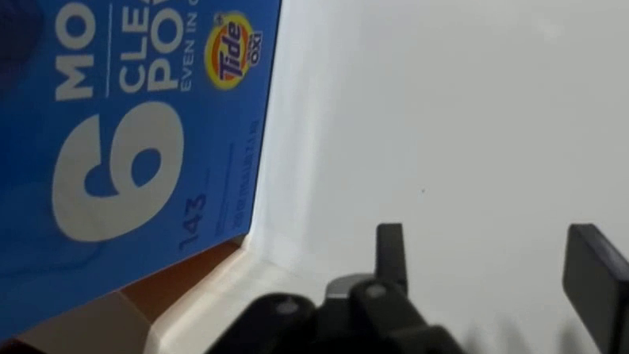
What's the z-distance of pixel 476,110 from the camera? Reply in plain English.
Pixel 476,110 has a depth from the camera of 0.341 metres.
Tell me the distance from the viewpoint to pixel 339,100. Reply in plain English.
From the viewpoint of this photo, pixel 339,100 is 0.391 metres away.
Range to pixel 119,41? Reply in plain English.
Pixel 119,41 sits 0.292 metres from the camera.
Let me know the depth of pixel 316,333. Reply in plain English.
Looking through the camera, pixel 316,333 is about 0.117 metres away.
I'd like the distance from the camera to pixel 133,16. Reply in plain English.
Pixel 133,16 sits 0.295 metres from the camera.
